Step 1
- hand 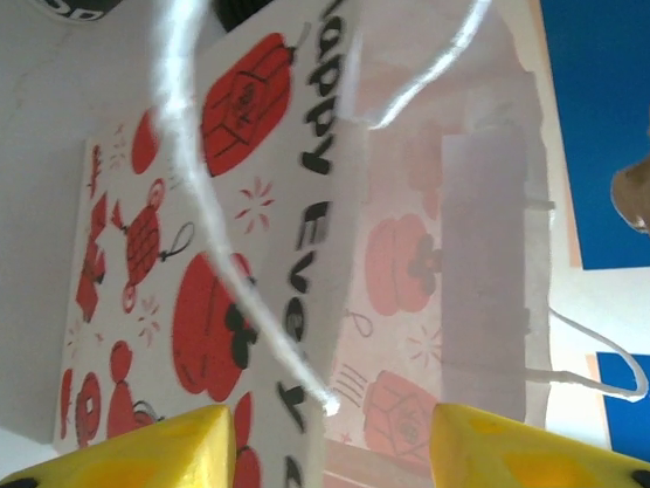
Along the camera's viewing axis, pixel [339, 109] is 13.0 cm out.
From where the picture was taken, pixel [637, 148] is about 57.8 cm away.
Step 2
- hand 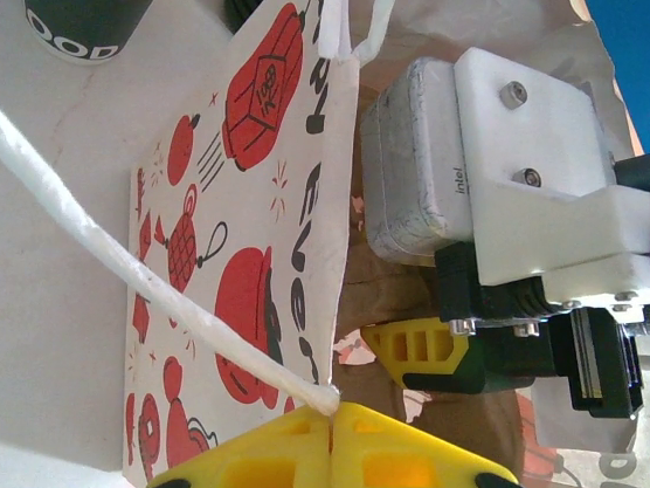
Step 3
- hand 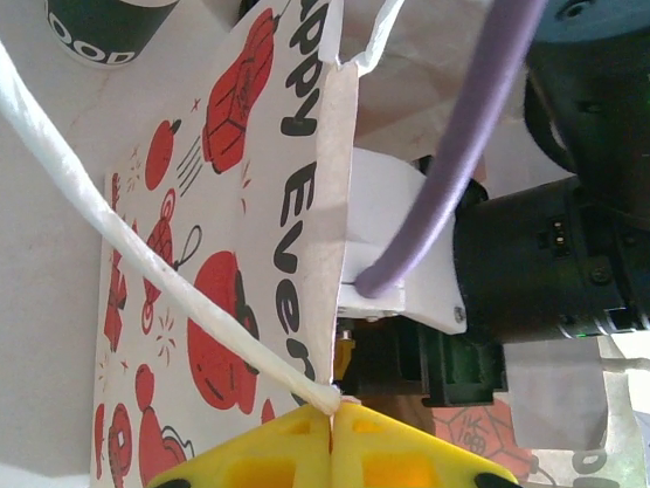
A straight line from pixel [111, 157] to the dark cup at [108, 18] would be 9.3 cm long.
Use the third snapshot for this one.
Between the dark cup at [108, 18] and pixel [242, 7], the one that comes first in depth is the dark cup at [108, 18].
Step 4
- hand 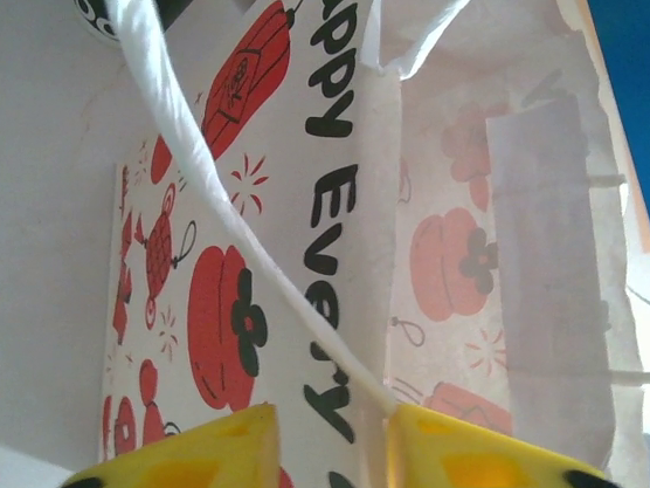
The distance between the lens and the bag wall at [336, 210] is 10.6 cm.
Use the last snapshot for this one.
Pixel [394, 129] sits 10.7 cm from the camera.
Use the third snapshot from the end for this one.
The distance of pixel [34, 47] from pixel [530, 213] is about 34.4 cm.
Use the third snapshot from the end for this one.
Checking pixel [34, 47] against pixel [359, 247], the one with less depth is pixel [359, 247].
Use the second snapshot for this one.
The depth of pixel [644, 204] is 10.1 cm.
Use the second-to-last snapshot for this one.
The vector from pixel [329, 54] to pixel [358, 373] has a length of 12.0 cm.
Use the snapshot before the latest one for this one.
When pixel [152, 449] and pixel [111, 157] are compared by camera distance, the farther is pixel [111, 157].
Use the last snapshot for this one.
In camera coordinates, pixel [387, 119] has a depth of 10.7 cm.
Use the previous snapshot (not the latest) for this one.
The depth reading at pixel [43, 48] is 31.8 cm.
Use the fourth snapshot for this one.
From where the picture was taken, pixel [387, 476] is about 8.6 cm away.
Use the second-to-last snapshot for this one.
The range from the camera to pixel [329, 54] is 11.0 cm.
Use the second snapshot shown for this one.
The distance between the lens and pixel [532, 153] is 12.5 cm.
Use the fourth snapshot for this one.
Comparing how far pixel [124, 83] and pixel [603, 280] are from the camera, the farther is pixel [124, 83].
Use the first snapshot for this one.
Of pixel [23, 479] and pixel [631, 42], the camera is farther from pixel [631, 42].
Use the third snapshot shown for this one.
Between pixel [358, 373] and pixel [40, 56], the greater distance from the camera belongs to pixel [40, 56].
